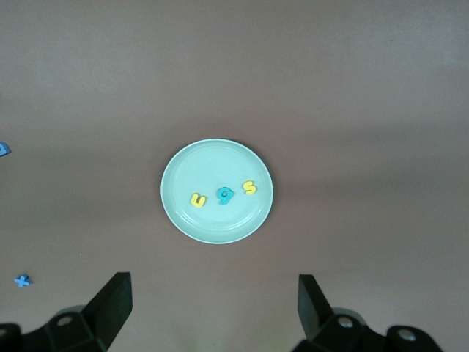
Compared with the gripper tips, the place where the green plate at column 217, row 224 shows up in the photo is higher.
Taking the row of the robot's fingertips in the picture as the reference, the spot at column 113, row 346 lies below it.
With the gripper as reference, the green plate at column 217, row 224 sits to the left.
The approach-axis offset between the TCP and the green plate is 37.4 cm.
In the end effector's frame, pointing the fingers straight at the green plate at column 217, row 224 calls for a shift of 2.2 cm to the left and 7.3 cm down.
